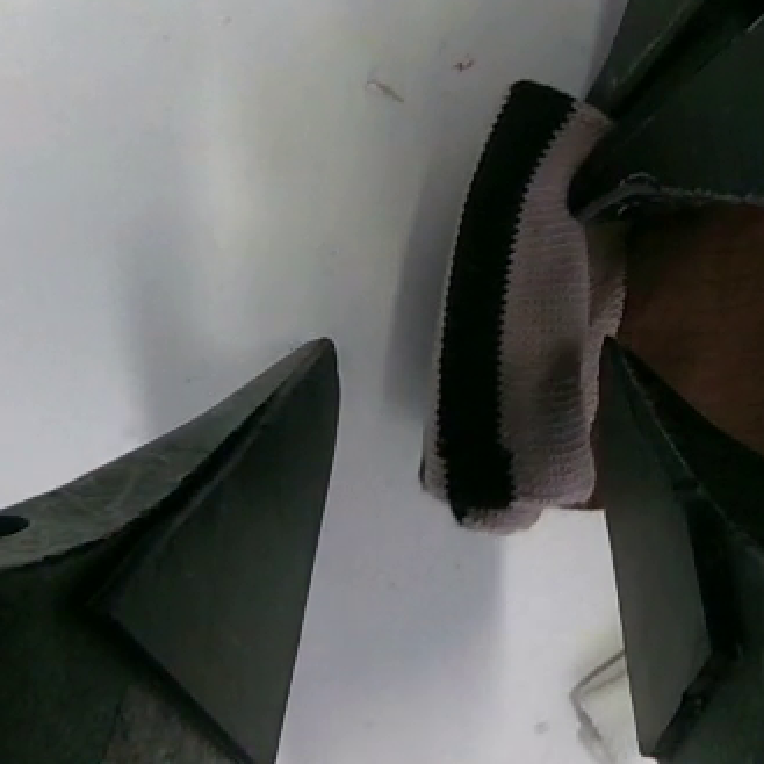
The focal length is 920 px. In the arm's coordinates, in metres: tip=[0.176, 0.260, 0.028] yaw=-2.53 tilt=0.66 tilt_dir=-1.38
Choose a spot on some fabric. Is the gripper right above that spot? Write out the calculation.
Fabric: at (532, 303)
Spot straight below the gripper: (464, 366)
Offset right in the picture ≈ 0.009 m
Offset up in the picture ≈ 0.012 m
Picture right, in the arm's axes = (cos(yaw), sin(yaw)) = (cos(-2.53), sin(-2.53)) = (-0.819, -0.574)
Picture up, in the arm's axes = (-sin(yaw), cos(yaw)) = (0.574, -0.819)
Move = offset right × picture right + offset up × picture up = 0.009 × (-0.819, -0.574) + 0.012 × (0.574, -0.819) = (0.000, -0.015) m
New position = tip + move = (0.176, 0.260) + (0.000, -0.015) = (0.176, 0.245) m
Length of the move = √(0.000² + (-0.015)²) = 0.015 m
Lined up (within 0.02 m)? 0.015 < 0.02, so yes
